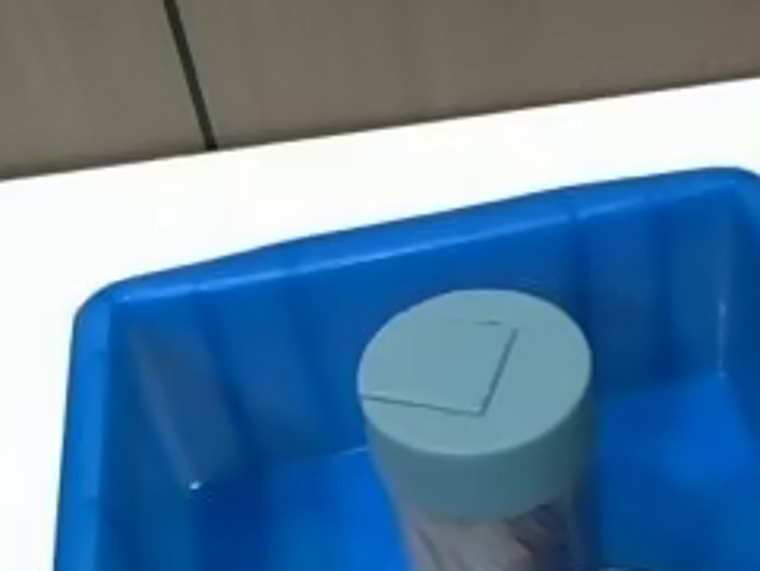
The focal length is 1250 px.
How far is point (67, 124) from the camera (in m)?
0.462
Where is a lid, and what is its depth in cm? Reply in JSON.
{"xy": [477, 380], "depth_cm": 25.3}
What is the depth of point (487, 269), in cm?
32.2
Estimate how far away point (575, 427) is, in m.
0.251
